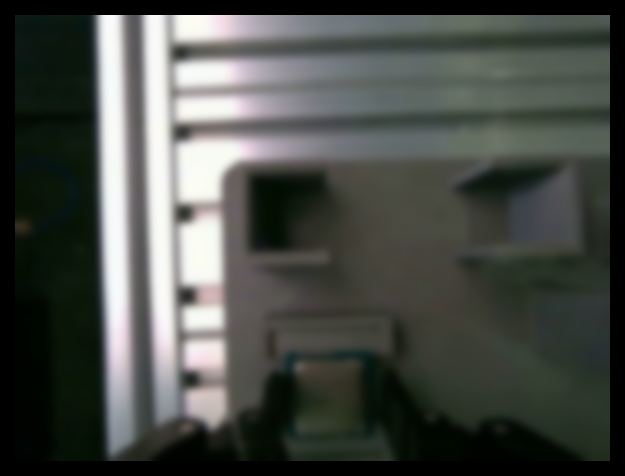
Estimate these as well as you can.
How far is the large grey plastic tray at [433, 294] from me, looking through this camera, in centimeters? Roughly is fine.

17 centimeters

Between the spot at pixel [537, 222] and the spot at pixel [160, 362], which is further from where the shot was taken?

the spot at pixel [160, 362]

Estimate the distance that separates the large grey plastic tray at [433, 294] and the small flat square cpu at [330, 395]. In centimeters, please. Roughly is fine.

7 centimeters

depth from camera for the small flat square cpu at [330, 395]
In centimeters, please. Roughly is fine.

15 centimeters

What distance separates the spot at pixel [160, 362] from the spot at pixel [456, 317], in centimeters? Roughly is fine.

14 centimeters

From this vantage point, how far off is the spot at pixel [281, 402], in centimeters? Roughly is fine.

13 centimeters

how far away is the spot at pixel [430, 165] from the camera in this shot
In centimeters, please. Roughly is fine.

17 centimeters

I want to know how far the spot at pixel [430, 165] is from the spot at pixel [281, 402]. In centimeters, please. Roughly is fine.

12 centimeters

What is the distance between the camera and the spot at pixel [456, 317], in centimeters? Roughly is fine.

17 centimeters

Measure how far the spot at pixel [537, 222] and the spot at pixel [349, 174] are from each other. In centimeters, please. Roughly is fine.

8 centimeters

